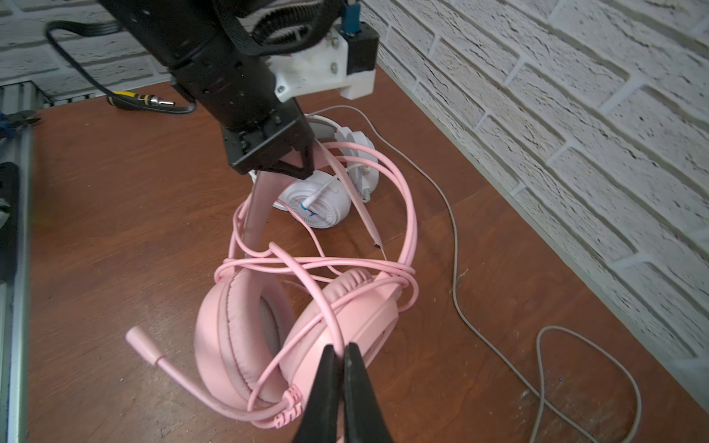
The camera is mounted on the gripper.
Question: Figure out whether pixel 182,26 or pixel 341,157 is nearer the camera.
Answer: Pixel 182,26

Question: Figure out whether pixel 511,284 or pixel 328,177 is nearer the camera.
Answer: Pixel 328,177

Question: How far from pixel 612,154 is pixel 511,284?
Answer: 21.7 centimeters

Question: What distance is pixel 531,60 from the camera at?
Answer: 39.0 centimeters

